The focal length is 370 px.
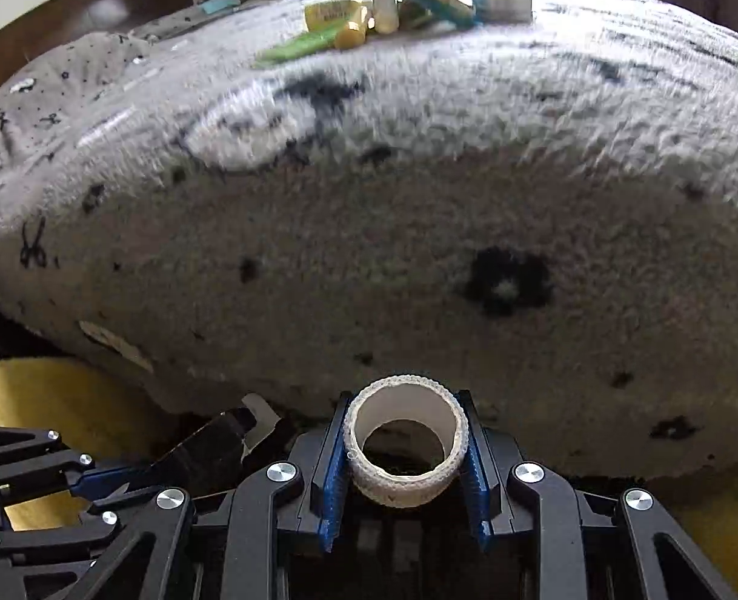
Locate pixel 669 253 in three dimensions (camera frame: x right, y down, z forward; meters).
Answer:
(0.097, -0.016, 0.092)

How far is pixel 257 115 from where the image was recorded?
0.502 ft

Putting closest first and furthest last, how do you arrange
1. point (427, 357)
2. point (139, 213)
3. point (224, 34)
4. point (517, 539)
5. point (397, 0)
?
1. point (517, 539)
2. point (427, 357)
3. point (139, 213)
4. point (397, 0)
5. point (224, 34)

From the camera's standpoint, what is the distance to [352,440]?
0.307 feet

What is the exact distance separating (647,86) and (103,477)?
0.318 meters

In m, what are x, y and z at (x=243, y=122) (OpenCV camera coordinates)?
(-0.060, -0.083, 0.154)

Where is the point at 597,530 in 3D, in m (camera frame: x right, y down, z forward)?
(0.046, 0.047, 0.055)

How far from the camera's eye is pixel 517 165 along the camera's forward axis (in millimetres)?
109

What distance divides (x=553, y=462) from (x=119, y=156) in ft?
1.111

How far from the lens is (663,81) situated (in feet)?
0.394

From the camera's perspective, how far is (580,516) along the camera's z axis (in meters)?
0.056

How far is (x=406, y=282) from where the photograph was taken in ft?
0.421

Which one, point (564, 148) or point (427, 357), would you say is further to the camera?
point (427, 357)

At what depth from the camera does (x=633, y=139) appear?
99 millimetres

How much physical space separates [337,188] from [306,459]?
89 millimetres

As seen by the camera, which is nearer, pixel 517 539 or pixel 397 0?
pixel 517 539

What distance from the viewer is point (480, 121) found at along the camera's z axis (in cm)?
11.8

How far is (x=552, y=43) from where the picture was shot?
16.5 centimetres

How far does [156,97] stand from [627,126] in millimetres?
363

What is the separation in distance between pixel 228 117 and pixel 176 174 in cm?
3.8

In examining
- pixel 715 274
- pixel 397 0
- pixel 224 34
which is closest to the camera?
pixel 715 274

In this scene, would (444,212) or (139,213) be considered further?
(139,213)

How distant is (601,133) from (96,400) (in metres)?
0.495
